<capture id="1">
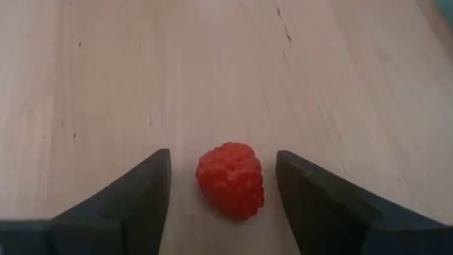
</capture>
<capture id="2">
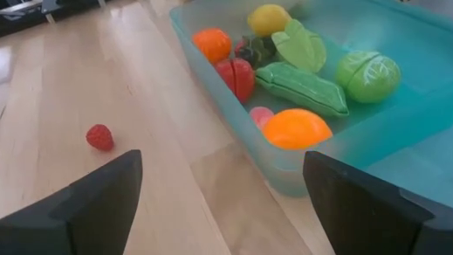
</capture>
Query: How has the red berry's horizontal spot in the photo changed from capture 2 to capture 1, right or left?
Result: Right
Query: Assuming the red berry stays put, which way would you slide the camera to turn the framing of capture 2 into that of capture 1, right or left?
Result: Left
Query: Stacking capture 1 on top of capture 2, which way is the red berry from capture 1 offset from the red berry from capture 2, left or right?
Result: Right
